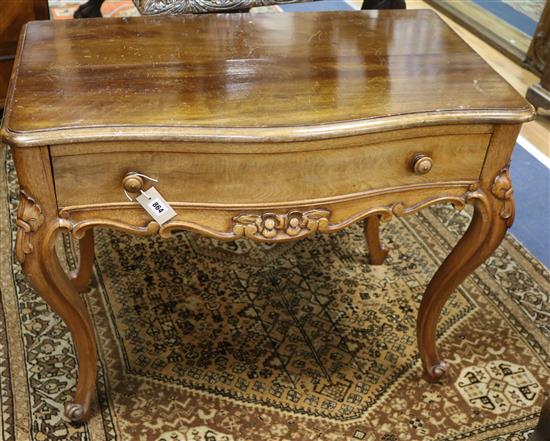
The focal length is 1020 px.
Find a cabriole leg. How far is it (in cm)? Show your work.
Position in the image: (58, 295)
Edge pixels: (22, 191), (88, 417)
Apparent size = sqrt((88 - 22)^2 + (417 - 191)^2) = 235 px
Actual size: about 43.5 cm
Distance = focal length * actual size / apparent size = 1020 * 43.5 / 235 = 188.8 cm
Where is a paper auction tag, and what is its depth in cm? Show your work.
Position in the image: (156, 205)
Edge pixels: (141, 192), (169, 219)
Apparent size = sqrt((169 - 141)^2 + (219 - 192)^2) = 39 px
Actual size: about 6.9 cm
Distance = focal length * actual size / apparent size = 1020 * 6.9 / 39 = 180.5 cm
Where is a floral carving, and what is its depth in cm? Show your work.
Position in the image: (280, 224)
Edge pixels: (233, 228), (327, 220)
Apparent size = sqrt((327 - 233)^2 + (228 - 220)^2) = 94 px
Actual size: about 17.3 cm
Distance = focal length * actual size / apparent size = 1020 * 17.3 / 94 = 187.7 cm
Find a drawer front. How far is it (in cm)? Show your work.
Position in the image: (268, 173)
Edge pixels: (55, 182), (481, 161)
Apparent size = sqrt((481 - 55)^2 + (182 - 161)^2) = 427 px
Actual size: about 75.7 cm
Distance = focal length * actual size / apparent size = 1020 * 75.7 / 427 = 180.8 cm
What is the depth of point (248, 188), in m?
1.812
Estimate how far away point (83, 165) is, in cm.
174.5
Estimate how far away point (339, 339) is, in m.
2.344
